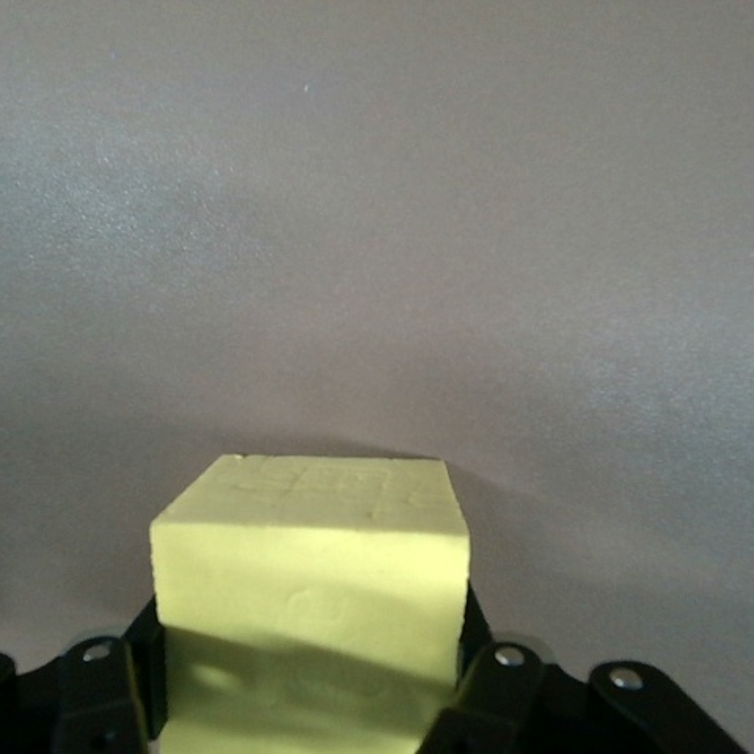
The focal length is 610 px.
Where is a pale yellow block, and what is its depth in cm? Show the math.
Pixel: (313, 574)
Endpoints: (157, 604), (462, 604)
Apparent size = 462 - 157 = 305 px
True size ≈ 6.2 cm
Depth = focal length * true size / apparent size = 610 * 6.2 / 305 = 12.4 cm
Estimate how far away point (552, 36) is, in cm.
16.0
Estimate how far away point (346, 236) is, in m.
0.169
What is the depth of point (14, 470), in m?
0.183
